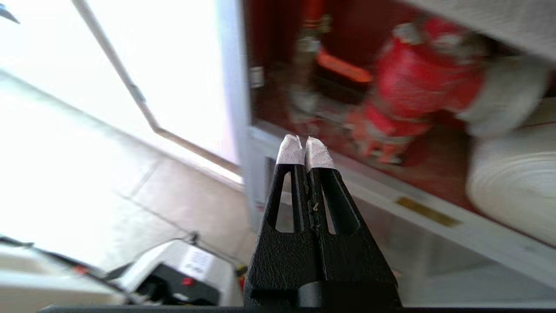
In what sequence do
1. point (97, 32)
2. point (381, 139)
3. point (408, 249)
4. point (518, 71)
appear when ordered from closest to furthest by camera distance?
point (518, 71)
point (381, 139)
point (408, 249)
point (97, 32)

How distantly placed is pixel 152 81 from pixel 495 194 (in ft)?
3.348

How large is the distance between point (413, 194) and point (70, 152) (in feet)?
5.655

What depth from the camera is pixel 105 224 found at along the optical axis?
1355 mm

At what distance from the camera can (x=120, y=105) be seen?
4.163 ft

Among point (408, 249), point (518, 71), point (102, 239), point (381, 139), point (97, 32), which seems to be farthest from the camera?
point (102, 239)

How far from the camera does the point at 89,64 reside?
3.451 feet

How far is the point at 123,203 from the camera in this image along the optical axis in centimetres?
140.0

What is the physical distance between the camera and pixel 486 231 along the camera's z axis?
1.342ft

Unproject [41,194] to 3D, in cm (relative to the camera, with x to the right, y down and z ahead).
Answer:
(-120.4, 18.4, 142.1)

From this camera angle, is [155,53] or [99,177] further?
[99,177]

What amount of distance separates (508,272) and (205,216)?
3.842 ft

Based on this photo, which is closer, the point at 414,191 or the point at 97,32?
the point at 414,191

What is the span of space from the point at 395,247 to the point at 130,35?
0.927 m

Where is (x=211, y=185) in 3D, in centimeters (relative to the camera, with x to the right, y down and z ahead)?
(-34.4, 14.1, 144.4)

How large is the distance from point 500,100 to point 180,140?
4.160ft

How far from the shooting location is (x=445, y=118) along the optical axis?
19.41 inches

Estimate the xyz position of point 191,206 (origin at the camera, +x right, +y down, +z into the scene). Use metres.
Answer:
(-0.434, 0.240, 1.398)

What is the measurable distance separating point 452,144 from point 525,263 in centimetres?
20.8

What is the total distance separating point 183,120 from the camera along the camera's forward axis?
1163 millimetres

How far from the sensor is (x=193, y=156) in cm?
137.3

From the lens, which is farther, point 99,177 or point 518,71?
point 99,177

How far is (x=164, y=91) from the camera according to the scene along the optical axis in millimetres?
1020
